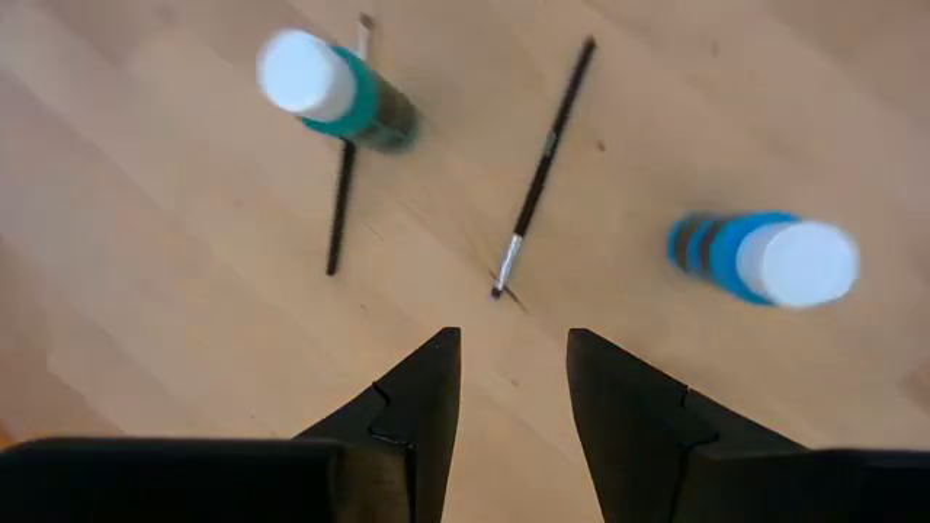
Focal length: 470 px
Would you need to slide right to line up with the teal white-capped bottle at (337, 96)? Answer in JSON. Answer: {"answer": false}
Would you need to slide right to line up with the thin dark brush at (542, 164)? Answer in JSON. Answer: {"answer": true}
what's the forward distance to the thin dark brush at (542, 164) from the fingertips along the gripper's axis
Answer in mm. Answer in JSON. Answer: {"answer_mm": 149}
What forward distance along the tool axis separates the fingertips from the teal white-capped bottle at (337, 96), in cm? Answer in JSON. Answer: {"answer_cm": 7.7}
